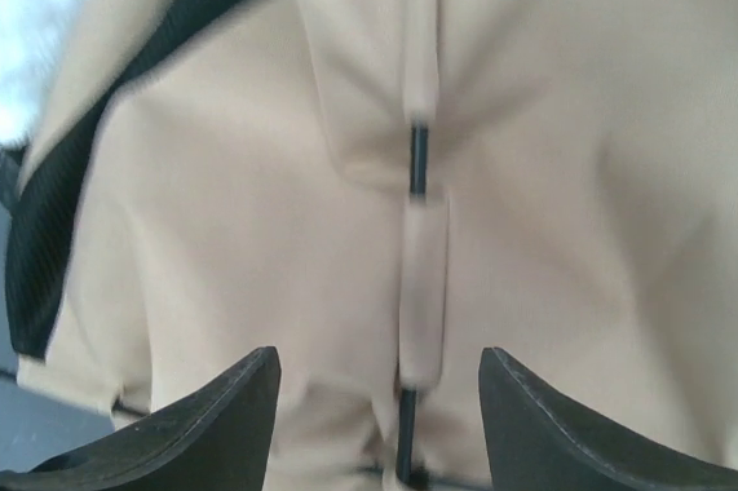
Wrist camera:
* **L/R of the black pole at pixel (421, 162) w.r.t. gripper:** right
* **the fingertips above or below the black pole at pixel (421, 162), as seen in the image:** below
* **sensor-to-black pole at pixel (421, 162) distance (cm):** 18.8
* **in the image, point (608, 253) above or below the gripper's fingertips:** above
